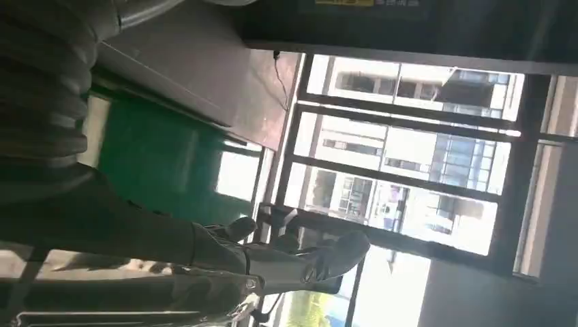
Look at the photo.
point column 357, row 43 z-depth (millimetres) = 471
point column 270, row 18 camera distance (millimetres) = 513
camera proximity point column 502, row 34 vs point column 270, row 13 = point column 502, row 34
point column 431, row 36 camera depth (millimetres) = 447
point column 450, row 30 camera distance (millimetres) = 439
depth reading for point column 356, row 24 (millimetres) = 472
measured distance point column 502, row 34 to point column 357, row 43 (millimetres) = 203
